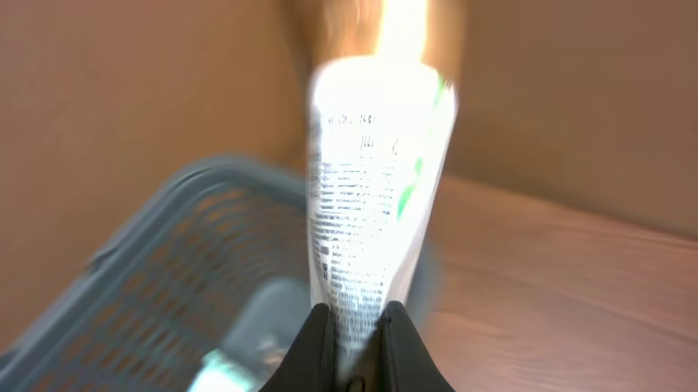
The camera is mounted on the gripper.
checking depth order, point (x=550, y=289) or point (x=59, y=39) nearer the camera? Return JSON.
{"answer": "point (x=59, y=39)"}
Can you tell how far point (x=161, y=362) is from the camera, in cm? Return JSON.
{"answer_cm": 42.5}
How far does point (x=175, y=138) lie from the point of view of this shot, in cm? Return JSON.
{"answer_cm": 54.7}
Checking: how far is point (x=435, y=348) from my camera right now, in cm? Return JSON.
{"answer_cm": 51.0}
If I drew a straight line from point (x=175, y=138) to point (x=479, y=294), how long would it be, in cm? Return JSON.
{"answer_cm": 53.0}
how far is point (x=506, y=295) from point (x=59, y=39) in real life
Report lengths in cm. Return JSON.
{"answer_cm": 67.0}
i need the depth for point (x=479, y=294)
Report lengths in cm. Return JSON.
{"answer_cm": 54.7}
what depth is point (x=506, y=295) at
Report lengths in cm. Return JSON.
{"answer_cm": 54.1}
